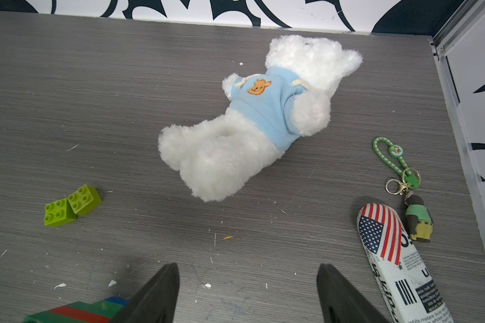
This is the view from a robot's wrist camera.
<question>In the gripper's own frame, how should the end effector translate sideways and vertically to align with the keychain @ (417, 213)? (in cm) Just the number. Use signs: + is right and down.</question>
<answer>[23.2, 8.9]</answer>
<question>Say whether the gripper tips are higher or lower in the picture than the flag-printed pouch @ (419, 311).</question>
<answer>higher</answer>
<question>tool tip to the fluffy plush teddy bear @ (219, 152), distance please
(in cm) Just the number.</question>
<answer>11.3</answer>
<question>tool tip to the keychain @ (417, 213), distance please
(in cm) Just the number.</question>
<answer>29.1</answer>
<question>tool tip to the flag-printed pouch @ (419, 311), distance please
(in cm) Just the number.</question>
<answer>25.1</answer>
